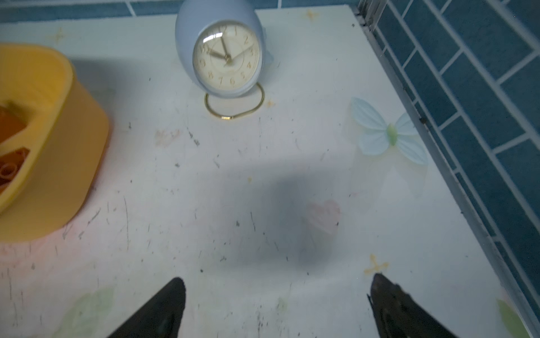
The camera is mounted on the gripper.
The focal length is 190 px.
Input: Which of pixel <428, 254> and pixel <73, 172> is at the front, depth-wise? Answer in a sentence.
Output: Pixel <73, 172> is the nearer one.
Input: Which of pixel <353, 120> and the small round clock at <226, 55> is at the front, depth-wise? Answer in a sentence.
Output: The small round clock at <226, 55> is the nearer one.
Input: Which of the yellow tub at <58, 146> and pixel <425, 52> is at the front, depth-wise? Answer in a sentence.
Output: The yellow tub at <58, 146> is the nearer one.
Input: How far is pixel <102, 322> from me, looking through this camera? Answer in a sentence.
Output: The depth is 15.5 cm.
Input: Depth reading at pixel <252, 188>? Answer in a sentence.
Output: It's about 20.7 cm away.
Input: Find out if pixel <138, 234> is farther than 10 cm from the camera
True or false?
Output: true
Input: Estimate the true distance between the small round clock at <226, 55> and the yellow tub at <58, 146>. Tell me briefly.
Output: About 15.6 cm apart.
